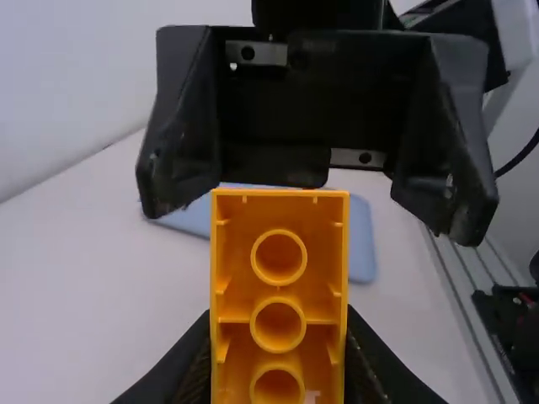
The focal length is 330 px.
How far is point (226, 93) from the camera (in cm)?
14.6
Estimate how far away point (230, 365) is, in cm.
9.1
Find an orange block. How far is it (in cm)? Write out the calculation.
Position in the image: (280, 240)
Endpoints: (210, 295), (346, 298)
Size in the image = √((346 - 210)² + (298 - 295)²) = 136 px
Actual size ≈ 3.4 cm
Distance = focal length · actual size / size in the image = 330 · 3.4 / 136 = 8.2 cm
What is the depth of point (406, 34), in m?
0.123
